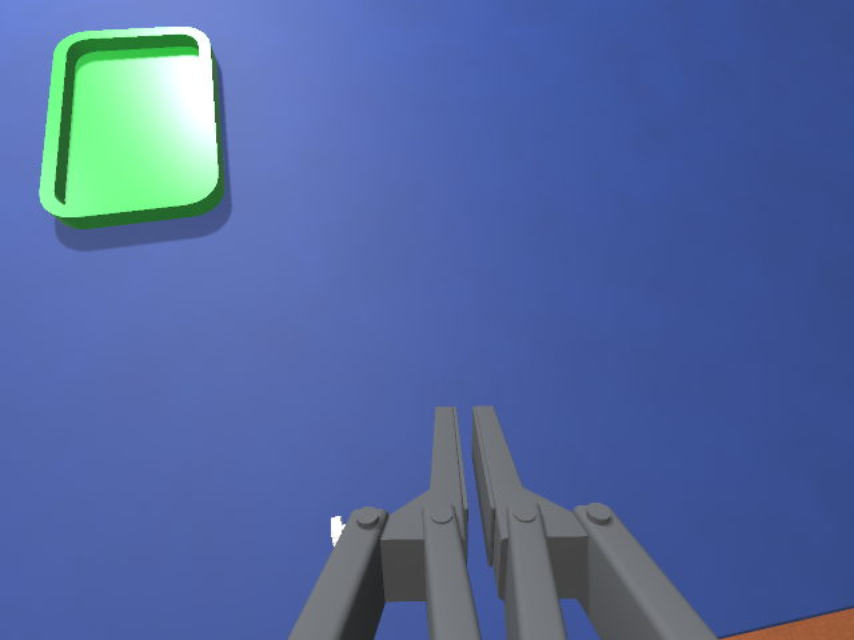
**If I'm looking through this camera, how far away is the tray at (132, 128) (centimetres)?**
About 29.6 centimeters.

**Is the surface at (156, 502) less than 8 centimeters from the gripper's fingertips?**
No.

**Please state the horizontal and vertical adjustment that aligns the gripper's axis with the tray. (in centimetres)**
Left: 21.0 centimeters, then up: 9.4 centimeters.

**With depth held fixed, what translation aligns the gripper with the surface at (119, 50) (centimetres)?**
Left: 23.5 centimeters, then up: 14.8 centimeters.

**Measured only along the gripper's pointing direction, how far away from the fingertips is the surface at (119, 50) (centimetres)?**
About 25.6 centimeters.

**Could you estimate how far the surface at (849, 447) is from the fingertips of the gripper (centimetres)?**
About 28.1 centimeters.

